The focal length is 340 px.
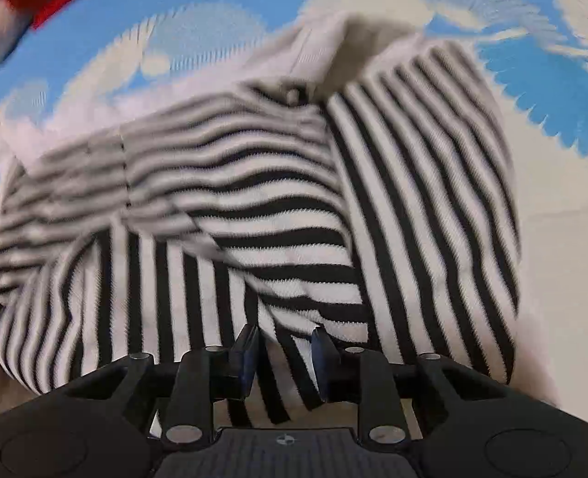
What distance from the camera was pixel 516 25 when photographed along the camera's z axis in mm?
244

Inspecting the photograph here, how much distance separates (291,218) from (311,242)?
0.016m

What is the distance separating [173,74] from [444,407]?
0.348 metres

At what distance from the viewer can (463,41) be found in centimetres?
24.5

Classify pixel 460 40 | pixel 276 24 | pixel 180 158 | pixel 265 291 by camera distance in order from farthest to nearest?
pixel 276 24 → pixel 460 40 → pixel 180 158 → pixel 265 291

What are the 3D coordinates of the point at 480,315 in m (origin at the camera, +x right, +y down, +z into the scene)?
(0.096, 0.038, 0.157)

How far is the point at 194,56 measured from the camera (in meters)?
0.305

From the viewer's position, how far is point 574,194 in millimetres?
181

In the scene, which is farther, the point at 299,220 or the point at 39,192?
the point at 39,192

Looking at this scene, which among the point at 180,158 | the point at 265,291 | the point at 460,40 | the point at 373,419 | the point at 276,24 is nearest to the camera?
the point at 373,419

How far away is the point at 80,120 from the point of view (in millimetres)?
285

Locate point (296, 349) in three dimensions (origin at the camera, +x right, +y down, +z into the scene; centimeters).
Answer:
(0.1, 4.8, 14.7)

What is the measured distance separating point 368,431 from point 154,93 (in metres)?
0.299

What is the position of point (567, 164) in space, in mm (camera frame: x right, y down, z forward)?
(198, -57, 189)

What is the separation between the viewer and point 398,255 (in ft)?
0.571

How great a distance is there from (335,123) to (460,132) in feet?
0.272

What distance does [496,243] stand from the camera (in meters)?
0.169

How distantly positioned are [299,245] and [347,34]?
0.162 meters

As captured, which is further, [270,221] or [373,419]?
[270,221]

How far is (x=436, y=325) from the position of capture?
15.9 cm

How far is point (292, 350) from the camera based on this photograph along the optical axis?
0.147 m

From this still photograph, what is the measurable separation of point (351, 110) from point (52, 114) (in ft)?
1.210

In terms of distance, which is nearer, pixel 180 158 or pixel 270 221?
pixel 270 221
